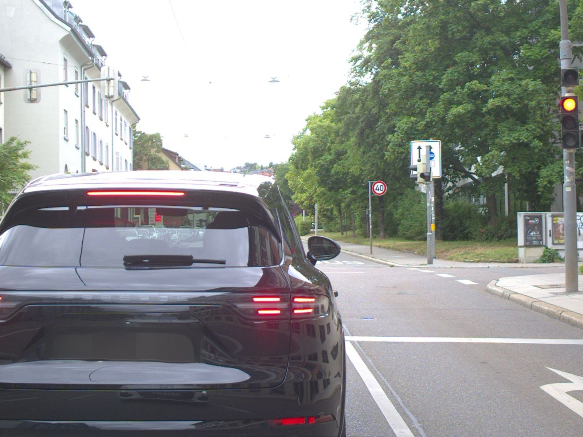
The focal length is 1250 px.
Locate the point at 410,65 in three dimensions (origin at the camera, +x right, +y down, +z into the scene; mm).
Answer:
(5061, -6456, 53065)

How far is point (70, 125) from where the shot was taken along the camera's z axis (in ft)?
224

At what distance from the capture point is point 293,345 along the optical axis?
5490 mm

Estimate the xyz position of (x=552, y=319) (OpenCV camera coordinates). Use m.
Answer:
(3.55, 1.37, 17.07)

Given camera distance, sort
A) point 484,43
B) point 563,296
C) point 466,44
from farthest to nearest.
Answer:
point 466,44, point 484,43, point 563,296

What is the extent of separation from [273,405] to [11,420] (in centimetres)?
112

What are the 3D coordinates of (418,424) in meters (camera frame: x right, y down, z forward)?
(0.88, 1.42, 8.67)

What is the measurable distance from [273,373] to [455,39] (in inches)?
1554

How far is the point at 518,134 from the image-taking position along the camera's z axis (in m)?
40.2

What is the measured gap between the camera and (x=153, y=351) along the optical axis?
17.4 feet

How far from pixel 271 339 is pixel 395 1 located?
1655 inches

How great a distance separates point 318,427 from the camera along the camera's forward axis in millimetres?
5425

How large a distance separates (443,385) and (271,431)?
212 inches

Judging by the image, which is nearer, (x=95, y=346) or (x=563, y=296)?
(x=95, y=346)

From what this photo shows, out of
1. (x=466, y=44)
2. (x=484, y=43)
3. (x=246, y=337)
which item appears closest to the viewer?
(x=246, y=337)

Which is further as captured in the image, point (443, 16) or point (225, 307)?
point (443, 16)

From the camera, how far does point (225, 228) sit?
554cm

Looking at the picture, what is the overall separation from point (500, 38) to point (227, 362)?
37291 mm

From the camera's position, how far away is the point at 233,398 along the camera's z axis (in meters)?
5.30

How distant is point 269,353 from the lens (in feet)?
17.4

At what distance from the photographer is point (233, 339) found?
5.33 m

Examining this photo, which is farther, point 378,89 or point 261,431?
point 378,89

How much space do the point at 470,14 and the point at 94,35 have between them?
4197 cm
